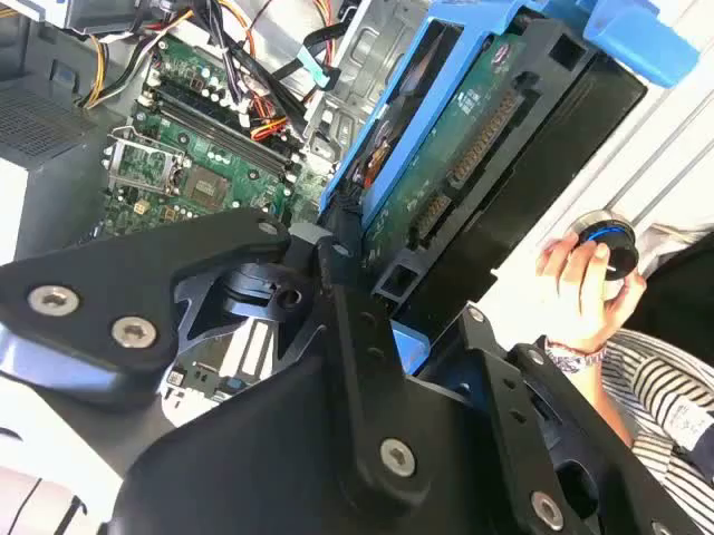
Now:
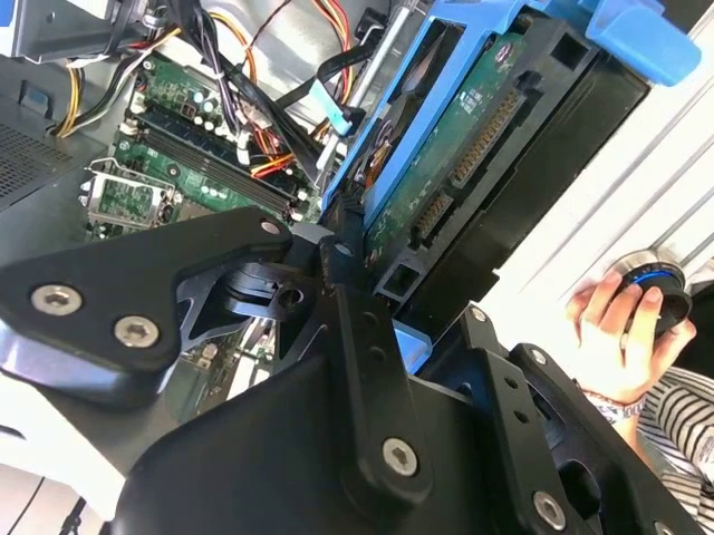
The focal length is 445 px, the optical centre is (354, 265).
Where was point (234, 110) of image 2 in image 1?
[237, 81]
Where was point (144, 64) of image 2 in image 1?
[159, 44]
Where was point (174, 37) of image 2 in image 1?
[185, 21]
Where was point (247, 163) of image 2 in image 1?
[247, 126]
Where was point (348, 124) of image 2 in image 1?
[327, 78]
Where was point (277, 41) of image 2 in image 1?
[273, 24]
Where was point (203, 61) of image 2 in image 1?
[210, 41]
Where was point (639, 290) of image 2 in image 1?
[594, 245]
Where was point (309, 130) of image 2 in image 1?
[300, 99]
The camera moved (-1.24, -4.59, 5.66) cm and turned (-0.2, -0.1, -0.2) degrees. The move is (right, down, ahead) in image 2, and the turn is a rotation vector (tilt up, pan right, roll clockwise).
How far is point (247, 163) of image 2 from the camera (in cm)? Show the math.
In image 1: (247, 126)
Lens distortion: small
With the camera's turn undone = (247, 126) rotated by (0.2, 0.1, 0.2) degrees = (248, 124)
Shift in y = 124 - 163 = -39 px
Pixels from centre = 124 - 265 = -141 px
Depth = (focal length * move down - pixels from centre * move ahead) / shift = (445 * (-4.59) - (-141) * 5.66) / (-39) = (-2042.55 - (-798.06)) / (-39) = -1244.49 / (-39) = 31.9 cm
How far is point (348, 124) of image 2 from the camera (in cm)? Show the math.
In image 1: (327, 78)
Lens distortion: small
With the camera's turn undone = (327, 78) rotated by (0.2, 0.1, 0.2) degrees = (328, 76)
Shift in y = 76 - 124 = -48 px
Pixels from centre = 76 - 265 = -189 px
Depth = (focal length * move down - pixels from centre * move ahead) / shift = (445 * (-4.59) - (-189) * 5.66) / (-48) = (-2042.55 - (-1069.74)) / (-48) = -972.81 / (-48) = 20.3 cm
